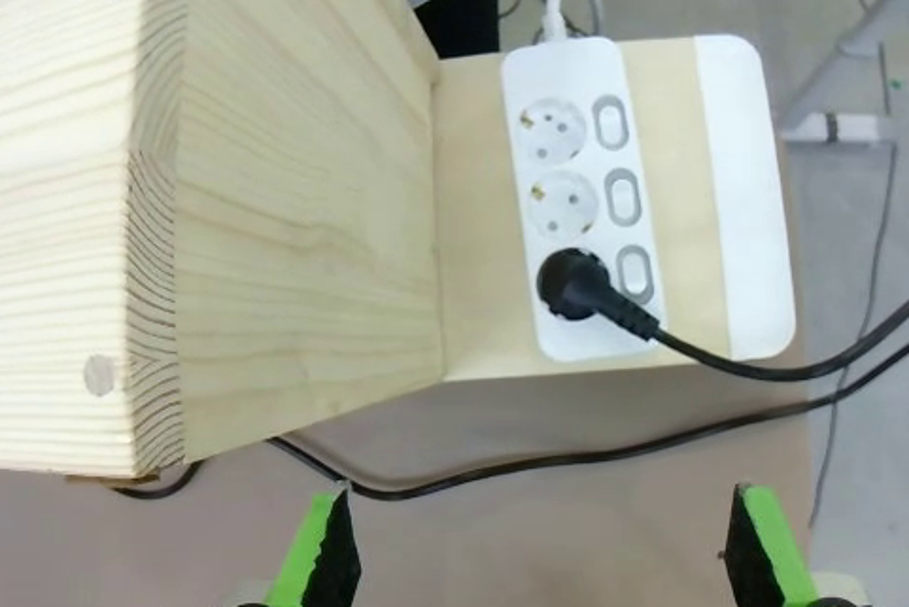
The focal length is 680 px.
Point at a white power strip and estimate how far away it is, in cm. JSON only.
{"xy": [571, 127], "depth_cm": 36.1}
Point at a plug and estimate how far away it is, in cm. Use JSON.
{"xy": [575, 288], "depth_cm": 32.2}
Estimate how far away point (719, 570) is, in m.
0.431
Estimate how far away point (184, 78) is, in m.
0.132
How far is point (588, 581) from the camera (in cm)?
43.8
